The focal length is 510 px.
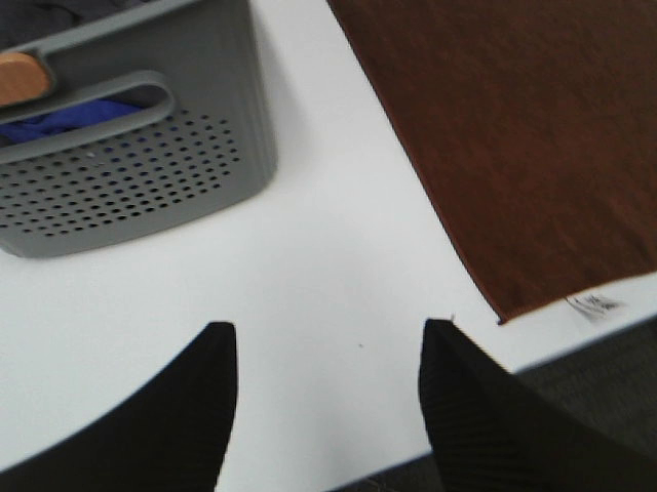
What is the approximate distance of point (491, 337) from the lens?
35.3 centimetres

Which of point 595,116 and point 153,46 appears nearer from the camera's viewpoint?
point 153,46

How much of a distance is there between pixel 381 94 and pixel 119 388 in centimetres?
32.5

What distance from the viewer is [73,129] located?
311 mm

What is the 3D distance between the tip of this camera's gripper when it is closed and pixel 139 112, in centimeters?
22.9

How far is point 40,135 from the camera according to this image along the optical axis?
30.9 cm

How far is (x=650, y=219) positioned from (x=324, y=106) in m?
0.281

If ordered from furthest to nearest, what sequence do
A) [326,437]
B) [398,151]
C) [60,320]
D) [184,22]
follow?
1. [398,151]
2. [60,320]
3. [326,437]
4. [184,22]

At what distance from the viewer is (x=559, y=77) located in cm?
46.8

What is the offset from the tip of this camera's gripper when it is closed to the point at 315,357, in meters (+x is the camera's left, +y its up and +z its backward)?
(0.007, -0.061, -0.231)

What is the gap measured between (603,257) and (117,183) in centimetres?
34.8

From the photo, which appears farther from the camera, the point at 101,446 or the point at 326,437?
the point at 326,437

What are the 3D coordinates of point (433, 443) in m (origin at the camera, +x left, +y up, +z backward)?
(-0.023, -0.047, -0.109)

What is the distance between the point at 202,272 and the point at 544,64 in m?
0.363

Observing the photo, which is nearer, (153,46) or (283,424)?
(153,46)

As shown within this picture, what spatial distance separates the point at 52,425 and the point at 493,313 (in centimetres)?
30.8

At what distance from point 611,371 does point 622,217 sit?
2.714 feet

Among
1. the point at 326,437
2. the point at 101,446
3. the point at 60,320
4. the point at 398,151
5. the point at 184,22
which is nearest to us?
the point at 101,446

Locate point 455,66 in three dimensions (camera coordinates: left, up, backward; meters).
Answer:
(-0.122, 0.149, -0.482)

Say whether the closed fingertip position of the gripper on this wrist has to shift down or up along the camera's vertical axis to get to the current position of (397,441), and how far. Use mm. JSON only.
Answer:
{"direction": "down", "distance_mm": 106}

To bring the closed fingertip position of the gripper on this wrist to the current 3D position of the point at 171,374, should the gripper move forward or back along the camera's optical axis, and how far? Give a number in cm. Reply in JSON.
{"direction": "back", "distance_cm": 3.0}

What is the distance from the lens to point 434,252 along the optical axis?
1.273 ft

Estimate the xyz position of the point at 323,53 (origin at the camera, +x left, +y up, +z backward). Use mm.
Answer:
(3, 168, -502)

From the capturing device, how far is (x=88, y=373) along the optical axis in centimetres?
35.4

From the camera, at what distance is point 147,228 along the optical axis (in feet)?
1.280

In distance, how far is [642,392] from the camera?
3.418 feet

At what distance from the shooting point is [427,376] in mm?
113
